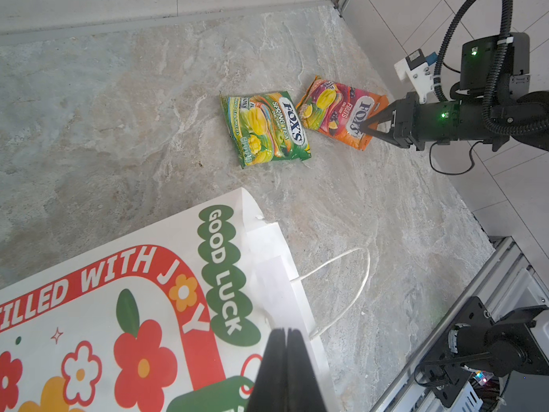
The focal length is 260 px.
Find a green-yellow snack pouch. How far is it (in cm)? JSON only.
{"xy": [268, 133], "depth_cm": 45.8}
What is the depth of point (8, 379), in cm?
16.6
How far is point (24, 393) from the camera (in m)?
0.162
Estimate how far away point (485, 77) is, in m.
0.349
